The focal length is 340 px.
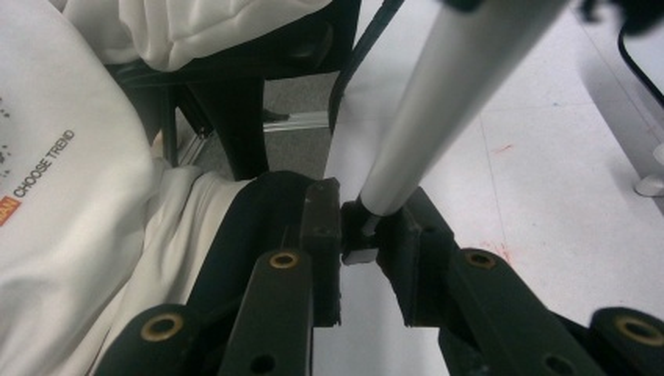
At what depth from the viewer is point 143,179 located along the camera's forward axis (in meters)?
0.277

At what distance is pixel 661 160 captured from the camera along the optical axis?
0.530 ft

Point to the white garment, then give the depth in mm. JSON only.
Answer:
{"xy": [49, 166], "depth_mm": 230}

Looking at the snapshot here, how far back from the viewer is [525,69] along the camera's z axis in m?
0.267

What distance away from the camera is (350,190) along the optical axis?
23.0cm

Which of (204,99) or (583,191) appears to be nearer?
(583,191)

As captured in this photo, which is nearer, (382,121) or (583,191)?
(583,191)

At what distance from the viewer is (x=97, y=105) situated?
0.257 meters

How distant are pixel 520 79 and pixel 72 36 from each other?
342 millimetres

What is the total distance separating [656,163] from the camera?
0.189 metres

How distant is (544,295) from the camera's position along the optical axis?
15.9 cm

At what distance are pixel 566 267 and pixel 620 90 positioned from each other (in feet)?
0.489

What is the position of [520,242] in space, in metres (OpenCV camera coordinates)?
(0.099, 0.029, 0.178)

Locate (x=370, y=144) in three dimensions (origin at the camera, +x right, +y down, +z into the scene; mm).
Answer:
(29, -32, 253)

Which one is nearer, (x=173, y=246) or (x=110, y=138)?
(x=110, y=138)

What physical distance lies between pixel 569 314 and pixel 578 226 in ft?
0.162

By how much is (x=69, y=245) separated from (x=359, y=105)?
0.236 metres

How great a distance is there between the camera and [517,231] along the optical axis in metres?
0.182
